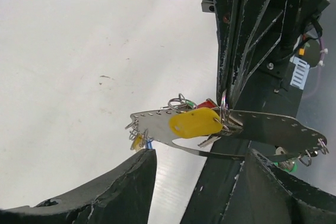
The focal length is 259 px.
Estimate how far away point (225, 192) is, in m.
0.440
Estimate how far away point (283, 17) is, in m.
0.189
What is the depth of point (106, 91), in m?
0.467
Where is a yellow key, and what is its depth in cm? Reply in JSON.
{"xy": [195, 123], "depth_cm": 18.3}
